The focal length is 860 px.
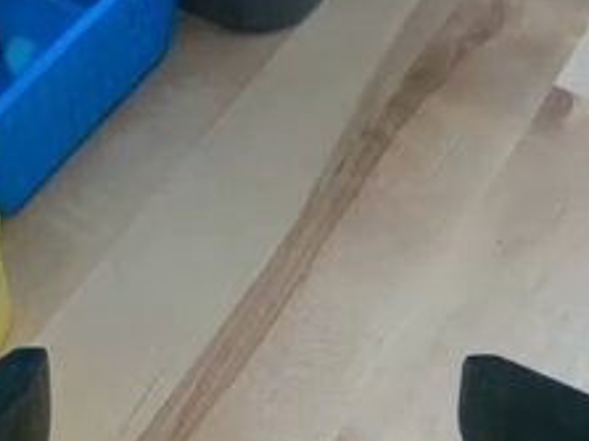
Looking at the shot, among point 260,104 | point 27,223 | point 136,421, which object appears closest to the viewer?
point 136,421

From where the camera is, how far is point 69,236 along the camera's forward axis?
0.866ft

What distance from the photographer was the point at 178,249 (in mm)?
261

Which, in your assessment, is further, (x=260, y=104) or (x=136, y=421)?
(x=260, y=104)

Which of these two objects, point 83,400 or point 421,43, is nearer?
point 83,400

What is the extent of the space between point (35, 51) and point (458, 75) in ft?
0.493

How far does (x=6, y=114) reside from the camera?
0.742 ft

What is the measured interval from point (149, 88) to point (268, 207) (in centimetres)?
6.6

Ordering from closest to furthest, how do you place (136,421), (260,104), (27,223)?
(136,421) < (27,223) < (260,104)

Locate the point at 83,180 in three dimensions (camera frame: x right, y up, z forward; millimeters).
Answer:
(-70, 13, 276)

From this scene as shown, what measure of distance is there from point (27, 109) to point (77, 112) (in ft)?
0.102

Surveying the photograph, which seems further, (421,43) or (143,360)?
(421,43)

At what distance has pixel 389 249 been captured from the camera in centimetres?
26.2

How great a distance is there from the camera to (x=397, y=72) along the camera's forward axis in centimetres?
30.2

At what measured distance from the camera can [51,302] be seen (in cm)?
25.0

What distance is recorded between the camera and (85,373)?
238 mm

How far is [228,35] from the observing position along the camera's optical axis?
0.312 metres

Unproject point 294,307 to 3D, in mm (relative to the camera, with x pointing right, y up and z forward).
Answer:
(-1, -25, 251)

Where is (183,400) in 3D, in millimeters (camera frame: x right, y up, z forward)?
(-31, -50, 234)

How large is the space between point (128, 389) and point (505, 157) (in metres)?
0.139

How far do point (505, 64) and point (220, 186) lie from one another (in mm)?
108

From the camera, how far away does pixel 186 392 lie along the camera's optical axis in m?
0.236

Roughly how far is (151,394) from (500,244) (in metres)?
0.112
